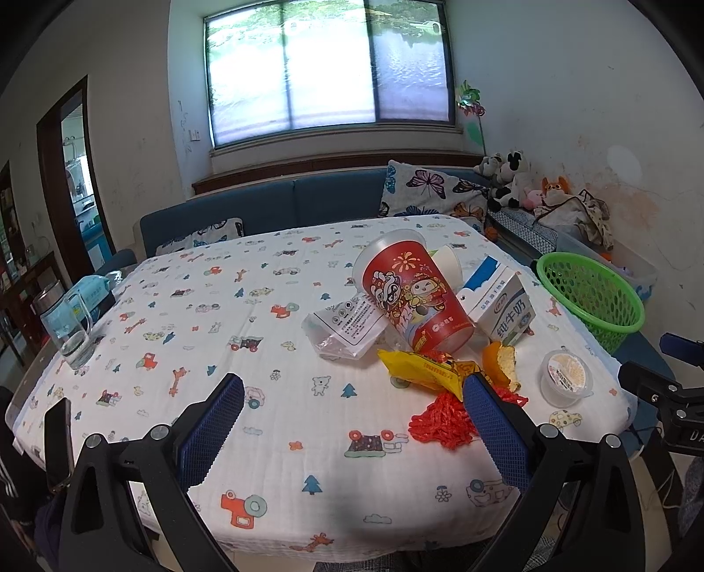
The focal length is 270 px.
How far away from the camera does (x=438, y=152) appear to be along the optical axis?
1692mm

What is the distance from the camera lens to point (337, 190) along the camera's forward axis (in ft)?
4.47

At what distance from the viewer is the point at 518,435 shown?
6.4 cm

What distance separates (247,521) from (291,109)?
92.64 inches

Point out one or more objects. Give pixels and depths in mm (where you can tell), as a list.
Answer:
- phone (60, 434)
- milk carton (500, 304): 233 mm
- sealed round tub (566, 381): 209 mm
- patterned tablecloth (264, 335): 361 mm
- blue sofa (282, 203): 1374 mm
- clear plastic bag (348, 328)

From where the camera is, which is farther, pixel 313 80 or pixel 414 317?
pixel 313 80

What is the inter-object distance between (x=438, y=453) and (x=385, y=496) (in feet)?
0.20

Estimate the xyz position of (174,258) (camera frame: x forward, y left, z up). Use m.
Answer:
(0.659, 0.511, 0.119)

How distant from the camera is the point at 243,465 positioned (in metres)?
0.20

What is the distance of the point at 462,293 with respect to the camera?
0.26 metres

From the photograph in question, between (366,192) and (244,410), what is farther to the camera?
(366,192)

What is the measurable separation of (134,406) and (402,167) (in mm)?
1443

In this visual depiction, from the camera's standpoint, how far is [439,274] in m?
0.25

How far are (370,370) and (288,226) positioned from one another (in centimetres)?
128.1

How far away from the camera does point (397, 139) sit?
72.83 inches

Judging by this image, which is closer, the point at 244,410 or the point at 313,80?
the point at 244,410

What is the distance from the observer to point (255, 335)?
0.36 m

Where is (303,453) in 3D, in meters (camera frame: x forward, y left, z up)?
(0.215, 0.043, -0.139)
